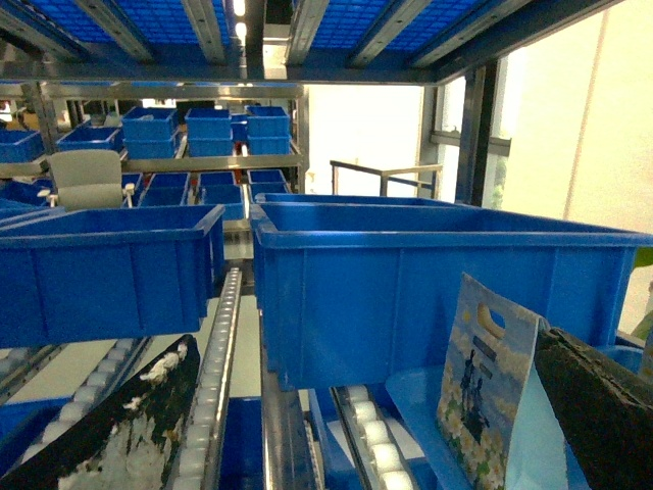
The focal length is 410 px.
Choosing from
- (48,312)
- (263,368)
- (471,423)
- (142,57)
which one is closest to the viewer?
(471,423)

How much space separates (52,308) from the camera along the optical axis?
60.1cm

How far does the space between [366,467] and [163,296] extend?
41.8 cm

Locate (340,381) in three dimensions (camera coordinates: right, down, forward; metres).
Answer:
(0.005, 0.137, 0.439)

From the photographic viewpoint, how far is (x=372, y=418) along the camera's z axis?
427 millimetres

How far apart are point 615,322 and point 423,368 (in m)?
0.269

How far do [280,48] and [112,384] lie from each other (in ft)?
2.270

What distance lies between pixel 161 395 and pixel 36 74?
0.990 m

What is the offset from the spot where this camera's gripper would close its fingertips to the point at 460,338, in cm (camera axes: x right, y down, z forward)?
(10.2, 5.3, 26.3)

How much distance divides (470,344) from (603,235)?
0.259 meters

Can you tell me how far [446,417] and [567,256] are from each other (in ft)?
0.798

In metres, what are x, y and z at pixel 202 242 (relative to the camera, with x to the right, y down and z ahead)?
(-0.215, -0.017, 0.663)

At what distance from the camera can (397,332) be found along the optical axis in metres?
0.440

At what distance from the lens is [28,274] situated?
57.8cm

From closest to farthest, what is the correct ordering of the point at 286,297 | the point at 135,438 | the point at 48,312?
the point at 135,438 → the point at 286,297 → the point at 48,312

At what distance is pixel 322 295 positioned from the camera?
1.345ft

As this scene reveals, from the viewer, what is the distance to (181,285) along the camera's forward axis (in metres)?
0.638

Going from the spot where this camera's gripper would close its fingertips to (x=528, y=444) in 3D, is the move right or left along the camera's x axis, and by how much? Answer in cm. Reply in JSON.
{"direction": "right", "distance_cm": 12.5}

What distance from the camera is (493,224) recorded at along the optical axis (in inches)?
31.20

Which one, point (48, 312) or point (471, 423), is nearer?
point (471, 423)

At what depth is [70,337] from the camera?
2.027 ft

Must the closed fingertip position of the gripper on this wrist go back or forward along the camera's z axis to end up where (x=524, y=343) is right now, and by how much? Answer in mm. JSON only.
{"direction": "forward", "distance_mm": 173}

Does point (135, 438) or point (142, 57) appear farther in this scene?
point (142, 57)

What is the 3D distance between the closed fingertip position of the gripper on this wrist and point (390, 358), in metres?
0.360

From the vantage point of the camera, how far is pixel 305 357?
1.389ft

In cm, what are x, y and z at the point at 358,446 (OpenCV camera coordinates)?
(2.2, 18.5, 39.0)

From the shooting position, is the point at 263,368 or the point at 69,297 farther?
the point at 69,297
